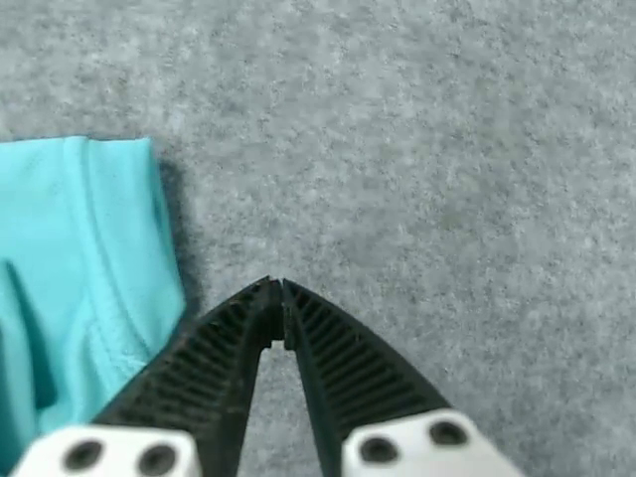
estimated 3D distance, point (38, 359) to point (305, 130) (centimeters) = 11.9
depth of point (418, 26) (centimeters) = 18.8
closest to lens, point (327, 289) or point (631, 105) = point (327, 289)
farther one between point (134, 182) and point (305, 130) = point (305, 130)
